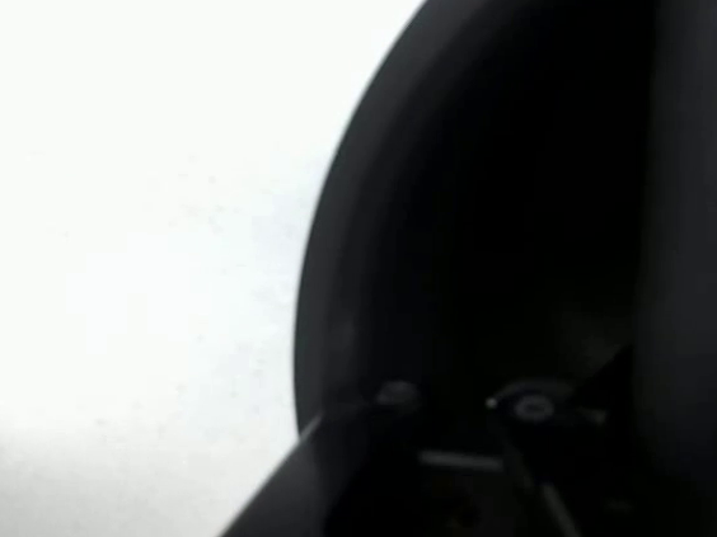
point (54, 464) camera depth: 45.7 cm.
camera-to-point (192, 159) distance: 39.3 cm.
point (307, 154) depth from viewpoint: 38.3 cm.
point (243, 455) distance to camera: 43.9 cm.
range to point (56, 315): 42.9 cm.
